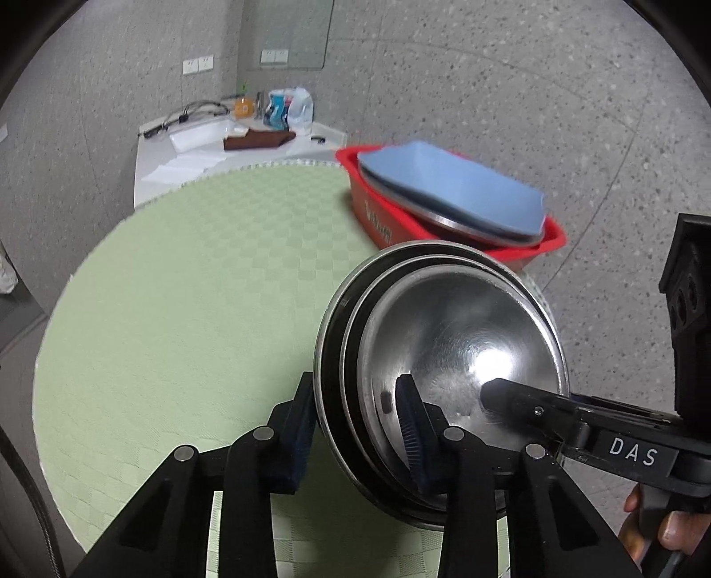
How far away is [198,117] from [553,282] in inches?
57.61

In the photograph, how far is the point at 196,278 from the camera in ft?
0.70

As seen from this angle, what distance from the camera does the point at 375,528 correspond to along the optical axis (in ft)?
0.39

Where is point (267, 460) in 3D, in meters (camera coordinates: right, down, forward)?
(-0.025, 0.043, 0.067)

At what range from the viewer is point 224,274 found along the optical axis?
8.64 inches

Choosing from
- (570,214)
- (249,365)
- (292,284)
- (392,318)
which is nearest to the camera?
(392,318)

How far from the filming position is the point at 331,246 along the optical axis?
0.859 ft

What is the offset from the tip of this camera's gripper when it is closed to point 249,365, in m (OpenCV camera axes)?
(-0.070, 0.002, 0.042)

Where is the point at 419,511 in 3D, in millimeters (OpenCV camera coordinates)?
(25, 77, 82)

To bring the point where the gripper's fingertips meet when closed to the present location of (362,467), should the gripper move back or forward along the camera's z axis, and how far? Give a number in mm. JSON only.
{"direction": "back", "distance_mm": 41}

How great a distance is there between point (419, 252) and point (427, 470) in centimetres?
10.4

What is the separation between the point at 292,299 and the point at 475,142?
42.9 centimetres

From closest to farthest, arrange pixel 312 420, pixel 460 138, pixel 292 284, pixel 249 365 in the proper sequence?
pixel 312 420 → pixel 249 365 → pixel 292 284 → pixel 460 138

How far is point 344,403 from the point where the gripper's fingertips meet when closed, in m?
0.03

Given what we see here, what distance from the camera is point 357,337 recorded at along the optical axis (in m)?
0.11

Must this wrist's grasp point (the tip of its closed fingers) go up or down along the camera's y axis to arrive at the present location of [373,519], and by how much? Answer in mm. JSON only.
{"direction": "down", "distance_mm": 84}

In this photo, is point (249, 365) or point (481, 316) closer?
point (481, 316)

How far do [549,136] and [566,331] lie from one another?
0.35 m

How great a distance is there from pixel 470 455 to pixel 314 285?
0.19 m

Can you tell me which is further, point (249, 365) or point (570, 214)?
point (570, 214)

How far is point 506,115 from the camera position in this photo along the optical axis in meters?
0.31

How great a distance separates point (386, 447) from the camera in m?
0.10

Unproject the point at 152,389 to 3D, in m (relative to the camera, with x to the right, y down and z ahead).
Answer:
(-0.138, 0.054, 0.144)

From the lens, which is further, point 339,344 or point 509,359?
point 509,359

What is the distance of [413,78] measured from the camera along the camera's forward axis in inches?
15.36

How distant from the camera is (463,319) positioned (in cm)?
14.0

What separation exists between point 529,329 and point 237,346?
19.2 cm
